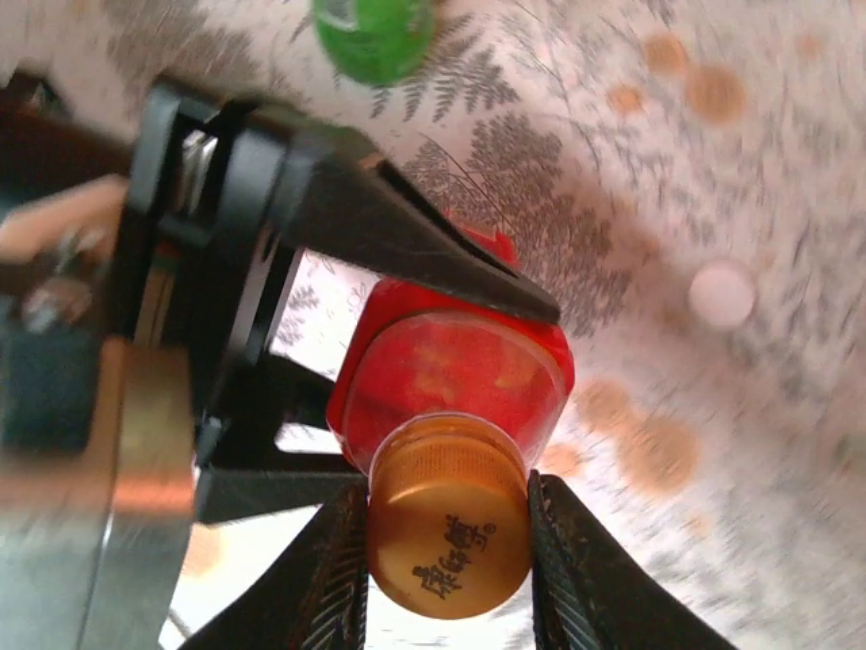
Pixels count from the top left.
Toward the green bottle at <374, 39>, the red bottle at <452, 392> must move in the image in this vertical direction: up.
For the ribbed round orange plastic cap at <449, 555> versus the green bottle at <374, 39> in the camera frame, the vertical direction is down.
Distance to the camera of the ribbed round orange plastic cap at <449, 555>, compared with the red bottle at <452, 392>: closer.
